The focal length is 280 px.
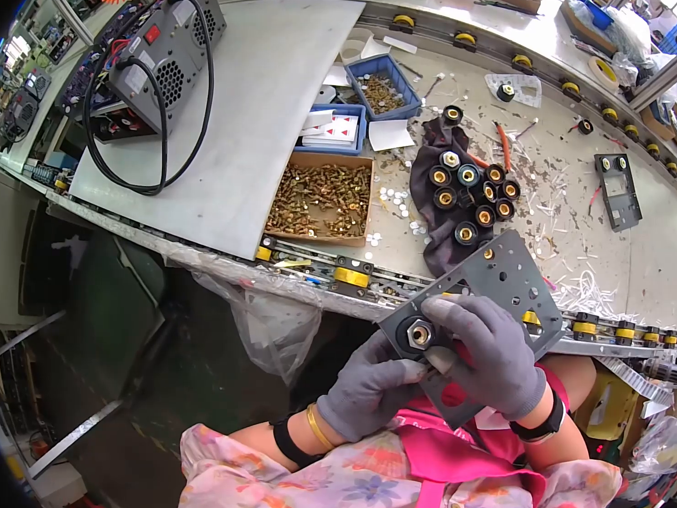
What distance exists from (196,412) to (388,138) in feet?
3.979

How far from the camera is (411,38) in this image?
469 millimetres

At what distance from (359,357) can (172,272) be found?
1.017 meters

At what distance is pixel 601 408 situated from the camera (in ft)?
1.169

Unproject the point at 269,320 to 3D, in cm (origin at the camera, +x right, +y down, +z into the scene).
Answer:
(-14.0, 13.2, 54.4)

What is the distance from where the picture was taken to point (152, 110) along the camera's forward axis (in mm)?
342

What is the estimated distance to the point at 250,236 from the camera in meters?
0.372

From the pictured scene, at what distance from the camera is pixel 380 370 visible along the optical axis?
236mm

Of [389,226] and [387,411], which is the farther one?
[389,226]

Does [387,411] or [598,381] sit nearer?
[387,411]

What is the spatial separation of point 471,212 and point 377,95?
27.8cm

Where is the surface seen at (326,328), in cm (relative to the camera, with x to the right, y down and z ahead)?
(-2.7, 15.0, 55.1)

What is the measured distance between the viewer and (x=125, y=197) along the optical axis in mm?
394

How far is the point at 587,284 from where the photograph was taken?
1.273 feet

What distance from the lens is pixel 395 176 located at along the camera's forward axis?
452mm

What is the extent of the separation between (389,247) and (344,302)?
13.5cm

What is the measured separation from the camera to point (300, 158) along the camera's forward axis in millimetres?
444

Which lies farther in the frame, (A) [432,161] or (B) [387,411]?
(A) [432,161]

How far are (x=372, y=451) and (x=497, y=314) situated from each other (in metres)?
0.178

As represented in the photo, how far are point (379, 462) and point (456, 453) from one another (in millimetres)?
87

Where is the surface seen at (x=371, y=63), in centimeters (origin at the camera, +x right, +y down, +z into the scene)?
(5.1, -36.6, 44.8)
